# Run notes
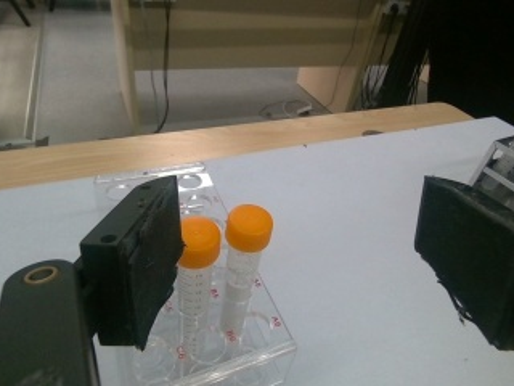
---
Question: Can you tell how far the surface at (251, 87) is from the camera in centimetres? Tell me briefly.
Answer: The surface at (251, 87) sits about 228.0 centimetres away.

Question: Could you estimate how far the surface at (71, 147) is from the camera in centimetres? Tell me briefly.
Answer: Somewhere near 42.0 centimetres.

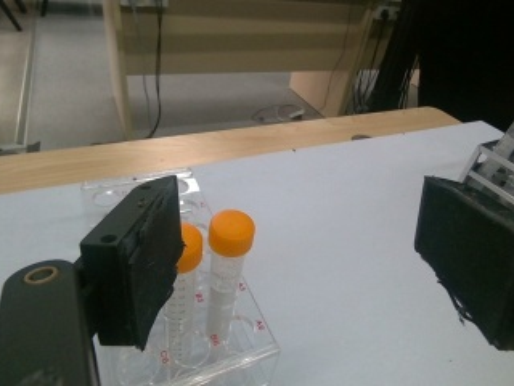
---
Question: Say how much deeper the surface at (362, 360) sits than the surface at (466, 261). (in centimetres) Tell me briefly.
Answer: 16.2 centimetres.

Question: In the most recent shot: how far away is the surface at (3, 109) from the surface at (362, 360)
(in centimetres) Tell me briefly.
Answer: Around 209.0 centimetres.

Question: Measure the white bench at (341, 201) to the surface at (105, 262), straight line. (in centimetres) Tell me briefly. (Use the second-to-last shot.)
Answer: About 32.4 centimetres apart.

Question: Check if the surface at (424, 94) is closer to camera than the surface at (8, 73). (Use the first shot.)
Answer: Yes.

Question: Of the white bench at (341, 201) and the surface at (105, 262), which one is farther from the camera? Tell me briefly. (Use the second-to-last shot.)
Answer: Looks like the white bench at (341, 201).

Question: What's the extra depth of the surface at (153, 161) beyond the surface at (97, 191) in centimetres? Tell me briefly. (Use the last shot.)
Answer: Approximately 18.8 centimetres.

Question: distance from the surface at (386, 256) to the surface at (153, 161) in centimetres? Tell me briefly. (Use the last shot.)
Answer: About 28.7 centimetres apart.

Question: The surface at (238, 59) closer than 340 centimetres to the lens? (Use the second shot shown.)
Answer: Yes.

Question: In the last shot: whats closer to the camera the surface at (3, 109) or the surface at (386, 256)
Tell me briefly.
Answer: The surface at (386, 256), by the look of it.

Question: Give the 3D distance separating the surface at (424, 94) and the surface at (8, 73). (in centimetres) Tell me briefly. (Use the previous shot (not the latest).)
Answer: Around 228.4 centimetres.

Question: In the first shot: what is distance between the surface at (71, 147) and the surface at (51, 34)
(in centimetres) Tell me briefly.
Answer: ~282.7 centimetres

